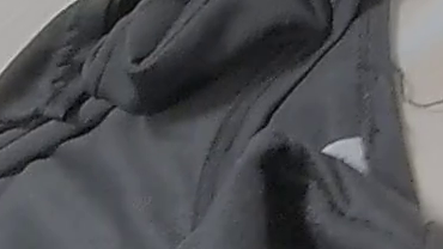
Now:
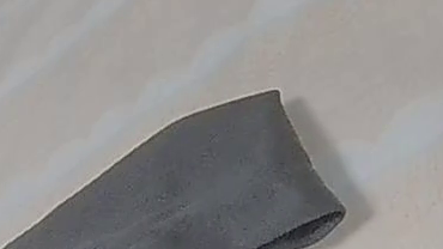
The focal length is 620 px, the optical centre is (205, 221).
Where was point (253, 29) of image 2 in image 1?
out of view
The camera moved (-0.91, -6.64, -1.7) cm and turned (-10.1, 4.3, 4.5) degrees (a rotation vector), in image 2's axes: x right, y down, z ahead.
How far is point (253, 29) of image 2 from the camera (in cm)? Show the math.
Match in image 1: out of view, so can't triangulate
Estimated depth ≈ 22.5 cm
